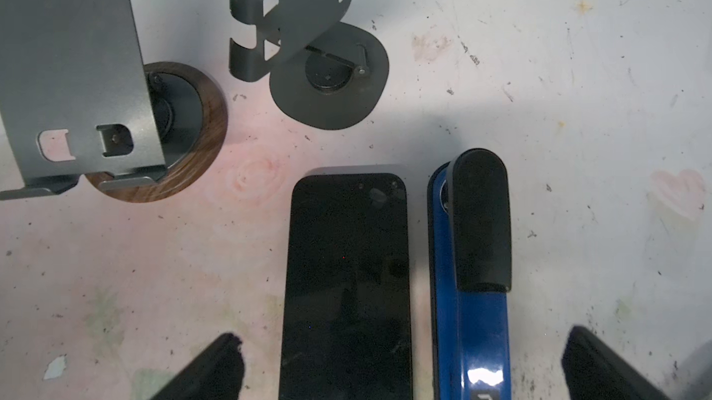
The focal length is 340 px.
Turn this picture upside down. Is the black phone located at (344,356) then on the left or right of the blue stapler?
right
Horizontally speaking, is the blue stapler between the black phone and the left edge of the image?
no
